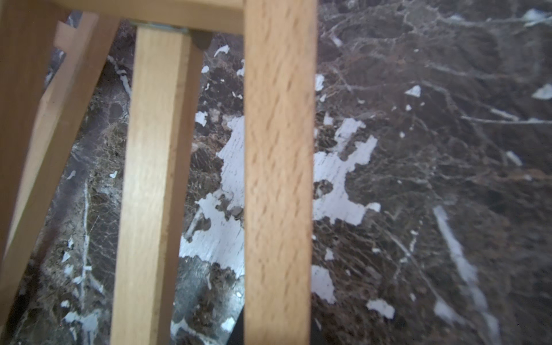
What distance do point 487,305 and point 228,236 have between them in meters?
0.124

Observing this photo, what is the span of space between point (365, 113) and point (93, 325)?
0.217m

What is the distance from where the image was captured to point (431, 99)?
0.102 metres

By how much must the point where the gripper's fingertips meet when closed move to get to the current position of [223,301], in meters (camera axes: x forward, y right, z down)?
(0.015, -0.029, 0.018)

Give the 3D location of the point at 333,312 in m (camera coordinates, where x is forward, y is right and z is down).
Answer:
(0.096, 0.030, 0.065)

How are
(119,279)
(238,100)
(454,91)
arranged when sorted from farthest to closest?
1. (238,100)
2. (454,91)
3. (119,279)

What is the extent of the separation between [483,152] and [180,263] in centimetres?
17.3

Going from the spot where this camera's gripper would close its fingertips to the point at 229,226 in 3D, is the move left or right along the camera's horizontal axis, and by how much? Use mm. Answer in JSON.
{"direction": "left", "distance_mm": 28}

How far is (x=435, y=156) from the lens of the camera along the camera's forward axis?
97 mm

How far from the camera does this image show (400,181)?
99mm

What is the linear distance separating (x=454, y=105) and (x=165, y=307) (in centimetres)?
16.3

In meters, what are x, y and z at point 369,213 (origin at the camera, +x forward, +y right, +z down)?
(0.100, 0.049, 0.020)

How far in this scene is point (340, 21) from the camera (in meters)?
0.124

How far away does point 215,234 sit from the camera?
0.119 m

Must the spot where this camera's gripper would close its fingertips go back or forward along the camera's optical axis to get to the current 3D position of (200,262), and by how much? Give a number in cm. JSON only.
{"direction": "forward", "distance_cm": 2.3}

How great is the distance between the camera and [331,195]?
0.106m

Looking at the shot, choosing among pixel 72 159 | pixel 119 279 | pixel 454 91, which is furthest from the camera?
pixel 72 159

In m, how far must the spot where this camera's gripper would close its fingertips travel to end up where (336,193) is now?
0.053

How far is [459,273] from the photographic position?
0.086 metres

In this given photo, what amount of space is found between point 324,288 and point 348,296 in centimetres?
1.2

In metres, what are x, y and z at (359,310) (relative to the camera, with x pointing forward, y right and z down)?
(0.093, 0.041, 0.062)

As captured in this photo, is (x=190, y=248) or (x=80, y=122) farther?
(x=80, y=122)

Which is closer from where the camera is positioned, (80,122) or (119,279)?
(119,279)

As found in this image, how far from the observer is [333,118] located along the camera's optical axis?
0.114m

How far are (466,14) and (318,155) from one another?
0.107 metres

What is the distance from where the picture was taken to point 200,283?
0.116m
